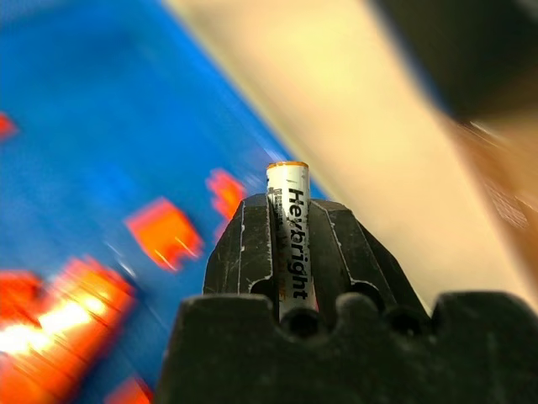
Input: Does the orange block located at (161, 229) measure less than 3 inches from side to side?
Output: yes
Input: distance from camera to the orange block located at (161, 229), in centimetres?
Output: The camera is 21.1 centimetres from the orange block located at (161, 229).
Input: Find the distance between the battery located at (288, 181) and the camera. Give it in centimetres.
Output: Estimated at 10.8 centimetres.
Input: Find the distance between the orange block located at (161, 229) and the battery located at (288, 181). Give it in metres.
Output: Best guess: 0.129 metres.
